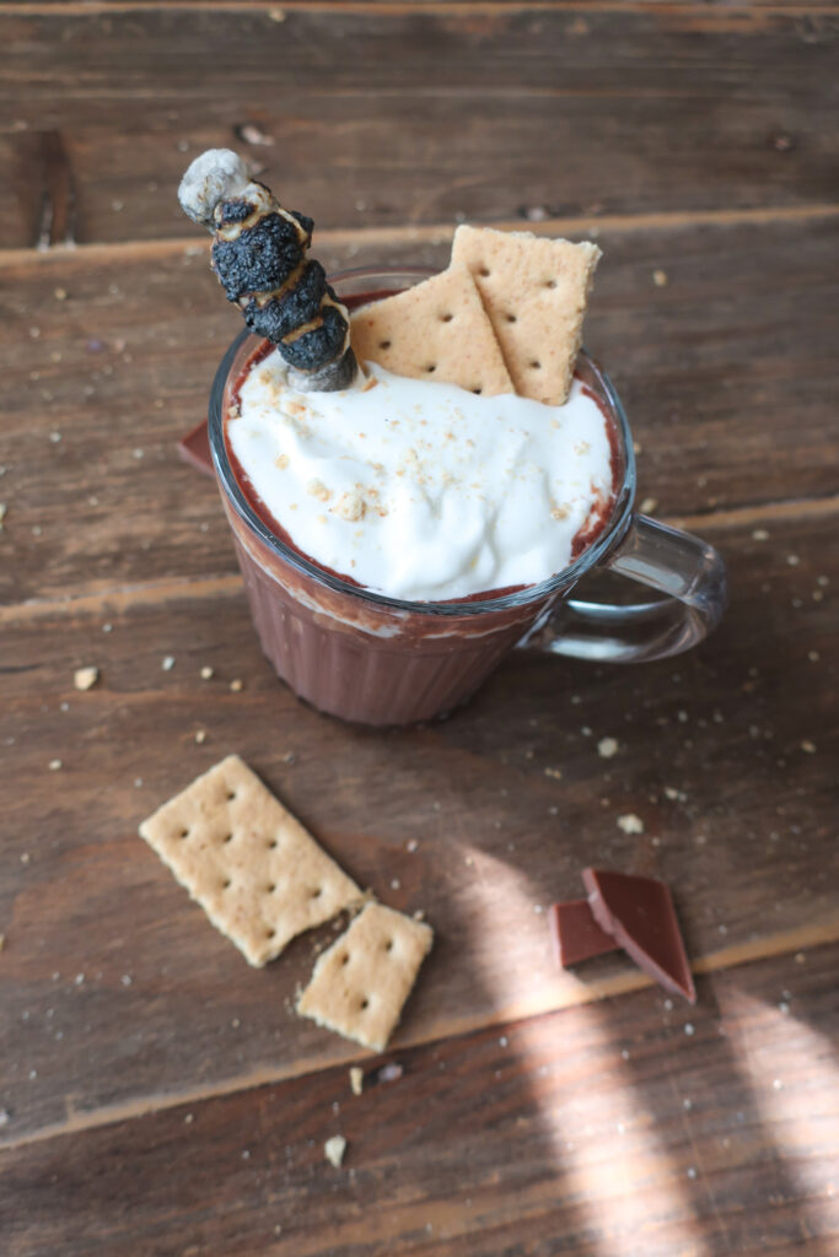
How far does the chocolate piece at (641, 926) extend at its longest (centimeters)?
4.2
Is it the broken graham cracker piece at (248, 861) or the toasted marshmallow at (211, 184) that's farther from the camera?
broken graham cracker piece
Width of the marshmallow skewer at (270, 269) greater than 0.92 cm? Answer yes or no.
yes
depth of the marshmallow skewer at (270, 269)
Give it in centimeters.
24.6
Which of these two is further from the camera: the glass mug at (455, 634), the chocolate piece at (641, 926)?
chocolate piece
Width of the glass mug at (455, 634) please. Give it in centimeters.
11.1
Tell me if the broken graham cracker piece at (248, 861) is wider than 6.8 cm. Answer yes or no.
no
